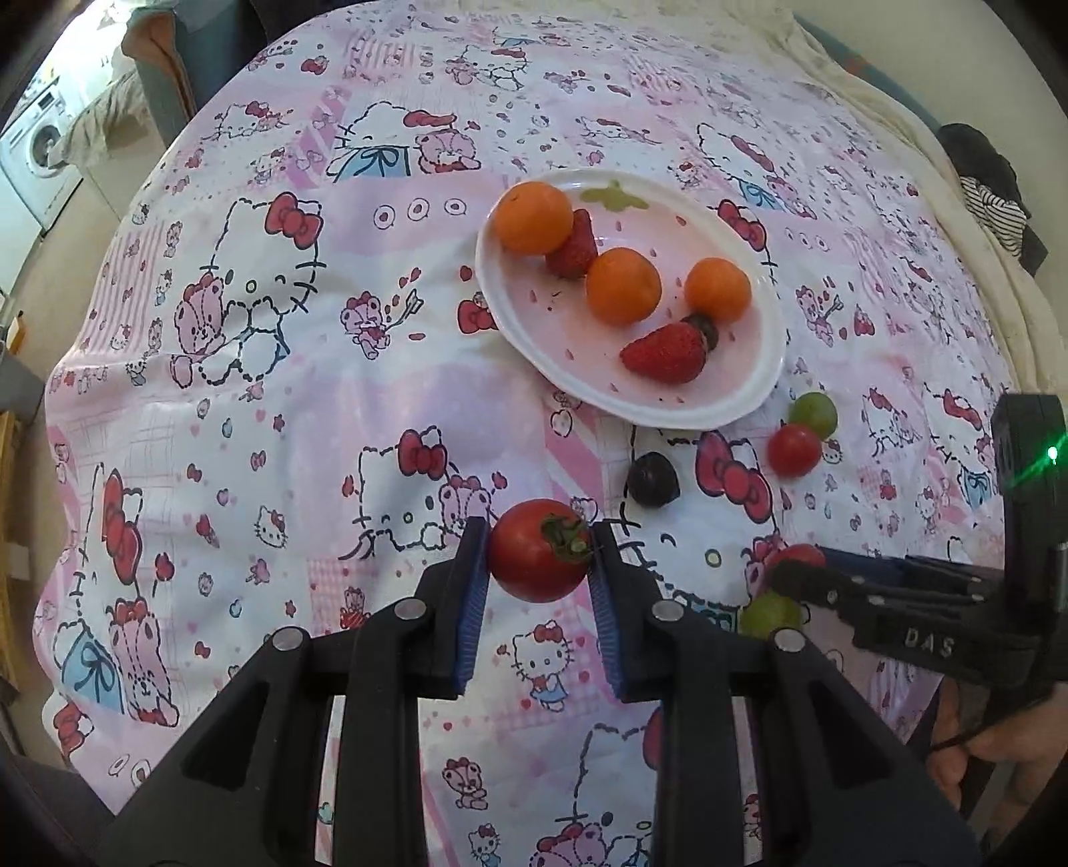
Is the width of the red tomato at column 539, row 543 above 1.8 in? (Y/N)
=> N
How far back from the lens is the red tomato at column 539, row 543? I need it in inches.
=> 4.0
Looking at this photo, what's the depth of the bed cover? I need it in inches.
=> 6.5
